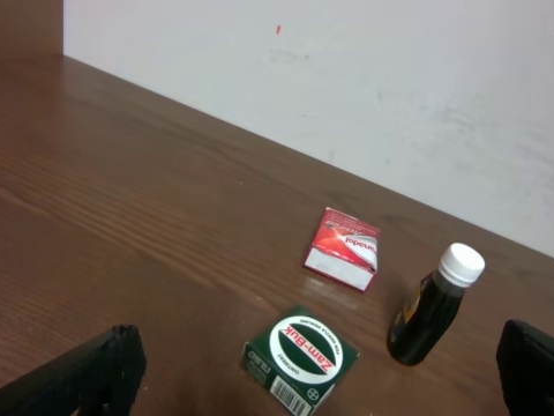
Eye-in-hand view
Input: Which way is the dark bottle, left or right of the gripper jaws? Reply in plain English.
Output: For alignment with the dark bottle, the direction of travel is right.
Input: how much sideways and how much vertical for the gripper to target the green Zam-Buk box at <298, 357>
Reply in plain English.
Output: The lateral and vertical move bringing the gripper in line with the green Zam-Buk box at <298, 357> is 1.0 cm to the left and 13.3 cm down.
Input: is the white cap left of the jaws
Write 1 for yes and 0 for no.
Output: 0
Input: Distance between end-effector fingertips and the red box at <341, 255>? Reply in plain English.
Output: The red box at <341, 255> is located 27.3 cm from the end effector's fingertips.
